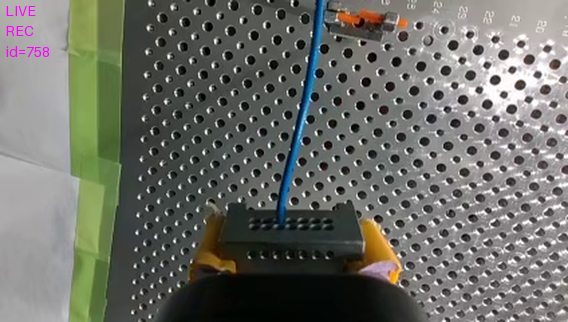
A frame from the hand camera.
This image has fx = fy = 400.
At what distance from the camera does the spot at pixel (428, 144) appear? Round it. Around 35 centimeters
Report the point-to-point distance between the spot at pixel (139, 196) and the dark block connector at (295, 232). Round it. Around 32 centimeters
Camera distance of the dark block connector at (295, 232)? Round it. Around 12 centimeters
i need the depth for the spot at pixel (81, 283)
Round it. Around 44 centimeters
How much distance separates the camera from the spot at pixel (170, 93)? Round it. Around 36 centimeters
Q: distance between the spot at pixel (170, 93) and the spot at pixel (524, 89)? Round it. Around 30 centimeters
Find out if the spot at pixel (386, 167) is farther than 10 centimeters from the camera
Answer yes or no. Yes
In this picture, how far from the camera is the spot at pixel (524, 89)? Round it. Around 33 centimeters
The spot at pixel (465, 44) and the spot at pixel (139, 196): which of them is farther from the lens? The spot at pixel (139, 196)
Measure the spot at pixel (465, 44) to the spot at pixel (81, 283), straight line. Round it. Around 45 centimeters
